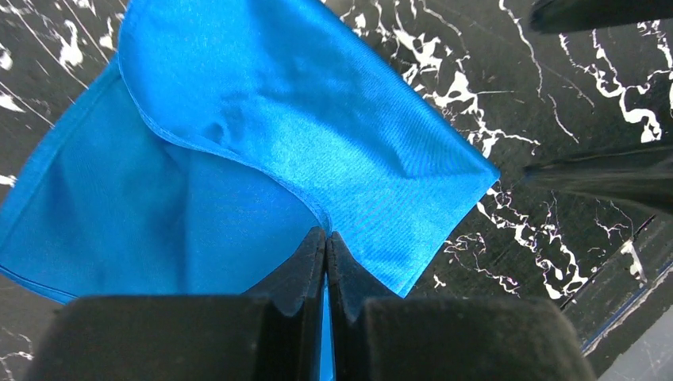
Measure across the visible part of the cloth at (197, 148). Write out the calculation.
Physical span ≈ 25.0 cm
Opposite edges: (34, 152), (467, 143)
Span in the image = sqrt((467 - 34)^2 + (152 - 143)^2) = 433 px
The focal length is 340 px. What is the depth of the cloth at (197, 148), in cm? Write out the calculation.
Depth = focal length * physical span / span in the image = 340 * 25.0 / 433 = 19.6 cm
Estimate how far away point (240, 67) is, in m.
0.19
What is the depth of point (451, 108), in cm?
23.9
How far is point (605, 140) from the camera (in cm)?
28.3
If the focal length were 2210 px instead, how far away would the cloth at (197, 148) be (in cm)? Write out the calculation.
Depth = focal length * physical span / span in the image = 2210 * 25.0 / 433 = 127.6 cm
